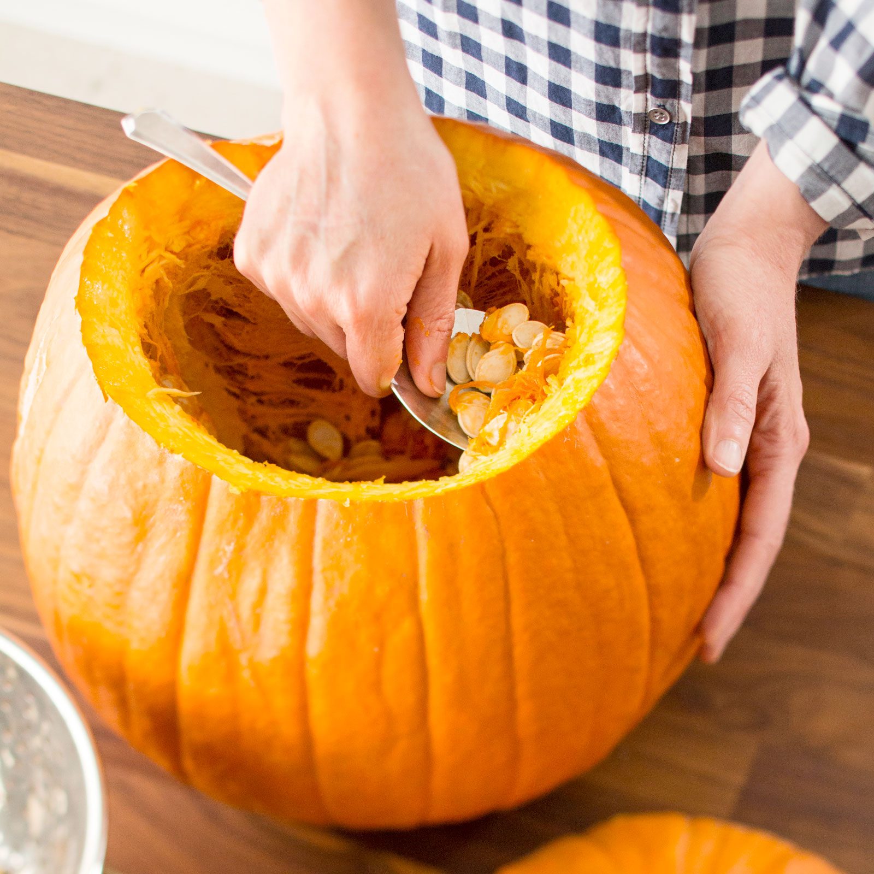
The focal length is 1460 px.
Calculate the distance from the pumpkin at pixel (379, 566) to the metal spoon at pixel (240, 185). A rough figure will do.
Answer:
16cm
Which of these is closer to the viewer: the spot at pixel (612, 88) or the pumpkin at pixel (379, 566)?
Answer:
the pumpkin at pixel (379, 566)
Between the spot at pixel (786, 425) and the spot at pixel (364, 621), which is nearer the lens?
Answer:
the spot at pixel (364, 621)
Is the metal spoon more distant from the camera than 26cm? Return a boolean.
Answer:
true
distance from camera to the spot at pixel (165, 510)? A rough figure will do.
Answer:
53cm
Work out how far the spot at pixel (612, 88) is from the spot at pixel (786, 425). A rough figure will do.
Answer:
18cm
